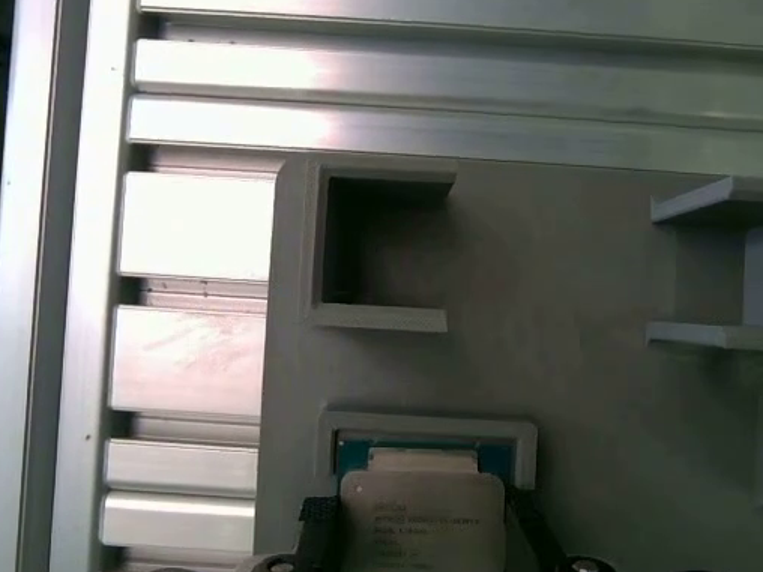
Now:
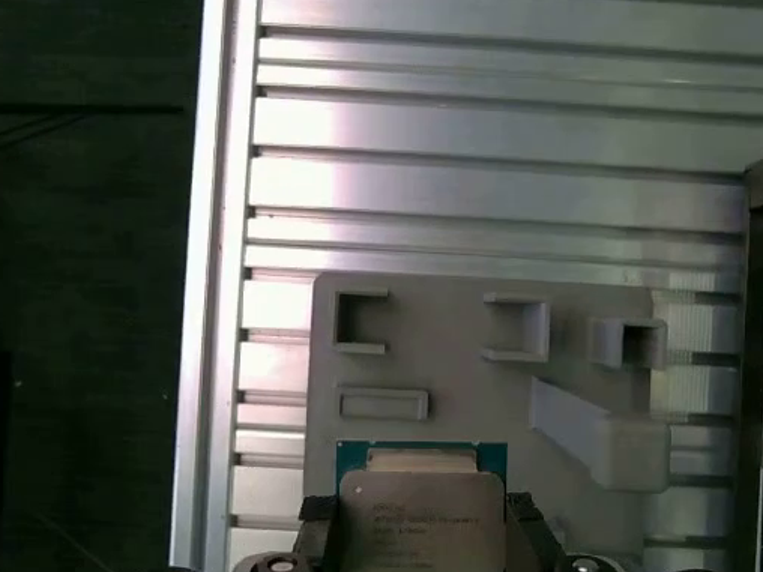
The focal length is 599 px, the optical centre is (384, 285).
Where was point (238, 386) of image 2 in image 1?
[110, 397]
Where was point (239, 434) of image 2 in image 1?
[111, 505]
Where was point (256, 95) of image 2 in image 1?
out of view
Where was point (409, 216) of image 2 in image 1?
[484, 37]
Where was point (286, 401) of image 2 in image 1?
[211, 432]
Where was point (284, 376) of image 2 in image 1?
[210, 379]
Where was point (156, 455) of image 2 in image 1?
hidden
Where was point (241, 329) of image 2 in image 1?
[120, 277]
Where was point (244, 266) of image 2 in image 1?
[128, 140]
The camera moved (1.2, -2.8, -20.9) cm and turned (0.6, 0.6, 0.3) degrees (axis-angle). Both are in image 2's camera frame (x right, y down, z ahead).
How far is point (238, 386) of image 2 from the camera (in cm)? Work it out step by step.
In image 1: (110, 397)
Lens distortion: small
Corrected for the turn = (110, 397) rotated by (-0.6, -0.6, -0.3) degrees = (102, 406)
Parallax in x = 102 - 238 = -136 px
Pixels from centre = 102 - 384 = -282 px
Depth = (focal length × move right - pixels from centre × move ahead) / parallax = (599 × 1.2 - (-282) × (-20.9)) / (-136) = (718.8 - 5893.8) / (-136) = -5175 / (-136) = 38.1 cm
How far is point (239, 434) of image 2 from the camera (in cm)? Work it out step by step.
In image 1: (111, 505)
Lens distortion: small
Corrected for the turn = (111, 505) rotated by (-0.6, -0.6, -0.3) degrees = (103, 515)
Parallax in x = 103 - 239 = -136 px
Pixels from centre = 103 - 384 = -281 px
Depth = (focal length × move right - pixels from centre × move ahead) / parallax = (599 × 1.2 - (-281) × (-20.9)) / (-136) = (718.8 - 5872.9) / (-136) = -5154.1 / (-136) = 37.9 cm
